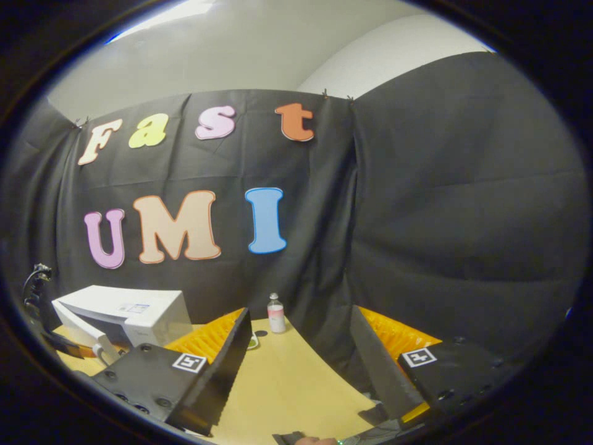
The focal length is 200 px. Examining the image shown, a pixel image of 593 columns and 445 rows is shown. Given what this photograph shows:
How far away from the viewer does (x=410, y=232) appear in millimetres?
668

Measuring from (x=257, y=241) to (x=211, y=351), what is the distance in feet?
2.527

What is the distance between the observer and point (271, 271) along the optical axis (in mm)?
864

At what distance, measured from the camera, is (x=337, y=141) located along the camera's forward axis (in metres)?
0.960

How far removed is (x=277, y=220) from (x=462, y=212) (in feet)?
2.420

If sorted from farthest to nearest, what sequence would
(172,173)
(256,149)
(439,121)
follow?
(256,149)
(172,173)
(439,121)

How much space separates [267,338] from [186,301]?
0.406m

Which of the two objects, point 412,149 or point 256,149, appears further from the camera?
point 256,149

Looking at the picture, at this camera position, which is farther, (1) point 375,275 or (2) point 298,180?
(2) point 298,180

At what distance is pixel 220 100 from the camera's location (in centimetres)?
85.5

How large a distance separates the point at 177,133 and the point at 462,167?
121.8 cm

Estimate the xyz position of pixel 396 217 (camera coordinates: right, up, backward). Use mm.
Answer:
(405, 26, -736)

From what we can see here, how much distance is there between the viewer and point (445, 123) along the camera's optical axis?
0.512m

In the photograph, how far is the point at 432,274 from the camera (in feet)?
1.824

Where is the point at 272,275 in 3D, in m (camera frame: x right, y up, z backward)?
(-0.110, -0.272, -0.861)

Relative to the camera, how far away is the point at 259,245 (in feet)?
2.759

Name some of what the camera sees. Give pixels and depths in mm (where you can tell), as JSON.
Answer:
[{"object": "microwave", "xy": [136, 312]}, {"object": "table", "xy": [284, 383]}, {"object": "white cap", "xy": [273, 296], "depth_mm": 696}]

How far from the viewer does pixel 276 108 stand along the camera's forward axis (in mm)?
923
